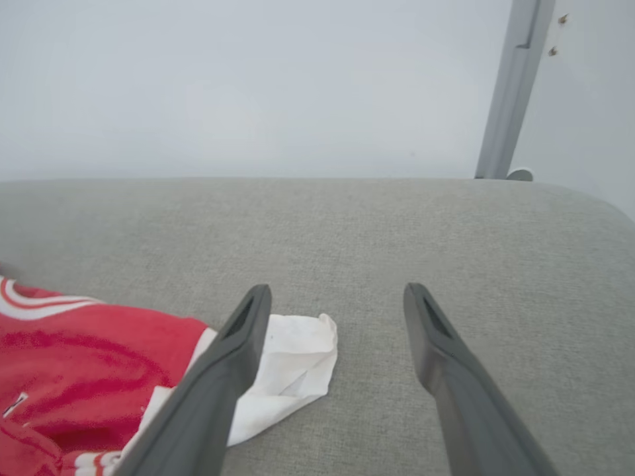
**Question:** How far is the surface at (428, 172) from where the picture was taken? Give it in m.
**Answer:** 0.509

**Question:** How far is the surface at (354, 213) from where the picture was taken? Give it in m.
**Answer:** 0.299

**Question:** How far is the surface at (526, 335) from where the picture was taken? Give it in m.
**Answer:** 0.201

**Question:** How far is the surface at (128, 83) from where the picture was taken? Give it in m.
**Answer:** 0.499

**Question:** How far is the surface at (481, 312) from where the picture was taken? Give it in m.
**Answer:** 0.216

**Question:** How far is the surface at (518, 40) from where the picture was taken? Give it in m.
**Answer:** 0.408

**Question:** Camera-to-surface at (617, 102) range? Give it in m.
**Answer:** 0.440

